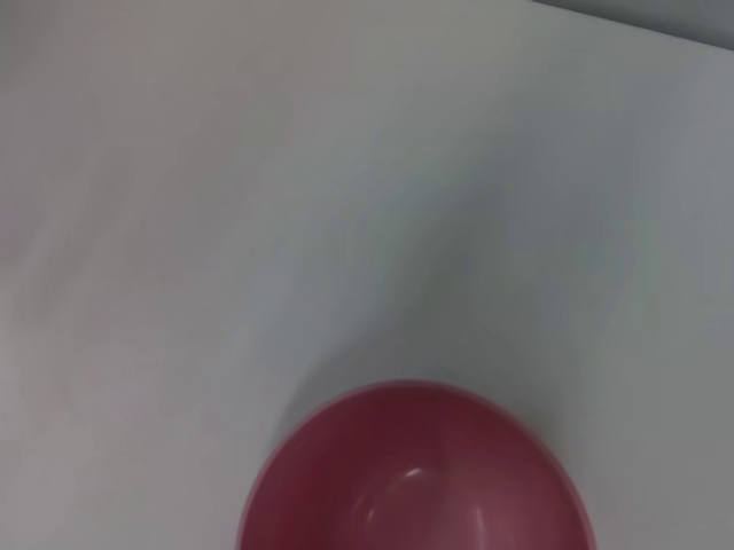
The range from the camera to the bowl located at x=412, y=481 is 33.4 cm.
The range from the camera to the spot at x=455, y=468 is 32.9 cm.
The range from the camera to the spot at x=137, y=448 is 38.7 cm.
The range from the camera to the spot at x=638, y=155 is 37.1 cm.
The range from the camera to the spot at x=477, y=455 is 32.2 cm.
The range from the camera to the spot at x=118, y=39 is 46.0 cm.
